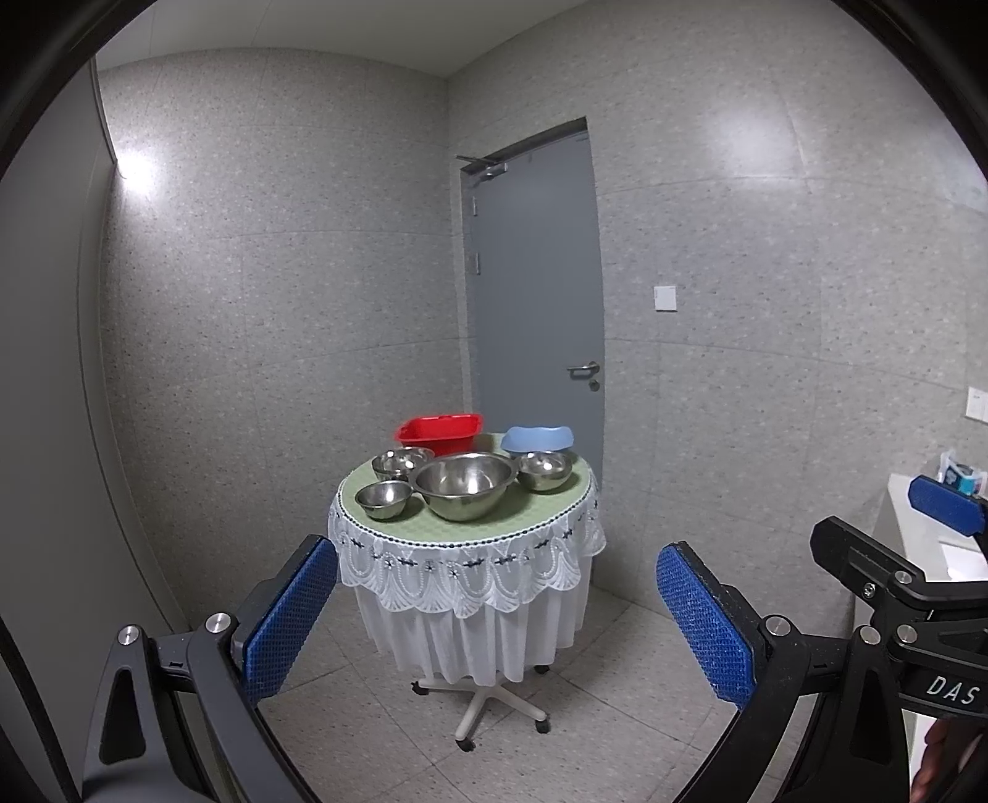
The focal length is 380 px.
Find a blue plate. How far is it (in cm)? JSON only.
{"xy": [536, 439], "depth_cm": 99.9}
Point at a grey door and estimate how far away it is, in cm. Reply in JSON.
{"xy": [538, 297], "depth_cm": 171.6}
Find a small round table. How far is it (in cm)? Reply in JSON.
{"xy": [556, 504], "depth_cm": 72.5}
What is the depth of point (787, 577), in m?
1.03
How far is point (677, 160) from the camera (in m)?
0.99
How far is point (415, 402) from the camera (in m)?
2.02
